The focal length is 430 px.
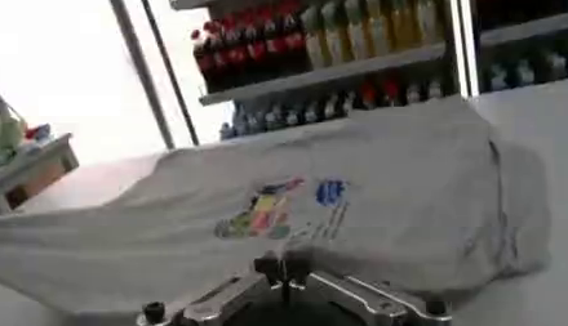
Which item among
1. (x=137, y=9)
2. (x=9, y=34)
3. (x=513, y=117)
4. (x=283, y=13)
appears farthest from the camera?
(x=9, y=34)

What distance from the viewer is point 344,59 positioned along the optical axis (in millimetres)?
1455

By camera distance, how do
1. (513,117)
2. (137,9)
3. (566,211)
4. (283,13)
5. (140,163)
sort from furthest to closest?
1. (137,9)
2. (283,13)
3. (140,163)
4. (513,117)
5. (566,211)

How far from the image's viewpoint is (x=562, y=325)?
0.890 ft

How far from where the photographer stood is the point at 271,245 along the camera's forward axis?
43.9 centimetres

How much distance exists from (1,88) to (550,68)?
3124 millimetres

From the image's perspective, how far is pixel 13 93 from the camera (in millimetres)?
2824

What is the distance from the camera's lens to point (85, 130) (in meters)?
2.778

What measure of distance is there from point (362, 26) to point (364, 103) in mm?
257

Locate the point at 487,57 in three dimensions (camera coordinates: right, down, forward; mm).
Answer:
(677, -351, 1451)

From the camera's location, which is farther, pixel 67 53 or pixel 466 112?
pixel 67 53

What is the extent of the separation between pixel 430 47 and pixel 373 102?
0.246 meters

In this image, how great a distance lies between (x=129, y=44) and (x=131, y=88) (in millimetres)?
288

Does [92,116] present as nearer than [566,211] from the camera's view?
No

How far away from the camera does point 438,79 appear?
151.1 centimetres

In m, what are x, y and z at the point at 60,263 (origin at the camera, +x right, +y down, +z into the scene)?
(-0.234, 0.105, 0.433)

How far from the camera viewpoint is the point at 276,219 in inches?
19.22

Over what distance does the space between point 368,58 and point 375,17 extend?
13.0 cm

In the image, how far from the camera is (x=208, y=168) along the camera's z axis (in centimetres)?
70.3

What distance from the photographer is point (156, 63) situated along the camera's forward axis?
2.392 m

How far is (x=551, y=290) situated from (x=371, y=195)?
210 mm

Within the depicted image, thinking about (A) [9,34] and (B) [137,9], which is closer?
(B) [137,9]

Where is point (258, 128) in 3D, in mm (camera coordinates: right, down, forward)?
(-97, -131, 1635)
